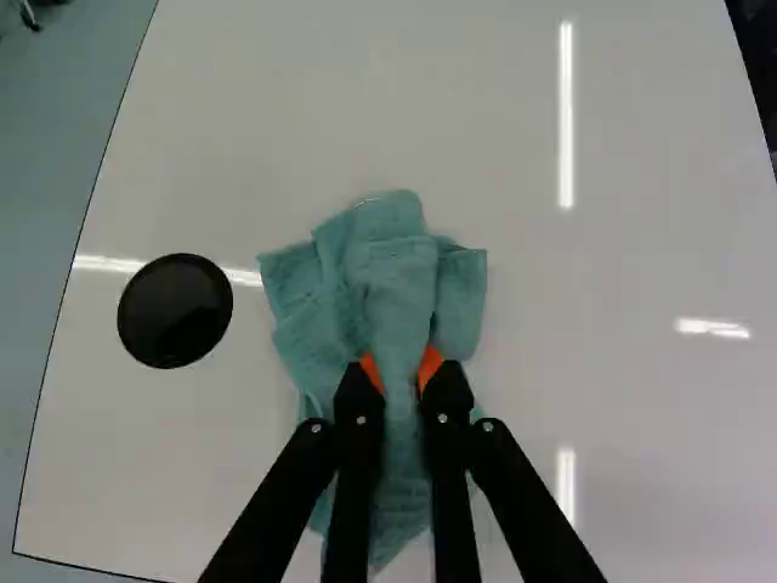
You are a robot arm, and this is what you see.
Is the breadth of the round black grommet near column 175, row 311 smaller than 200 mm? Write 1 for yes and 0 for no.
1
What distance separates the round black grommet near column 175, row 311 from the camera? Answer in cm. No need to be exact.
The camera is 22 cm from the round black grommet near column 175, row 311.
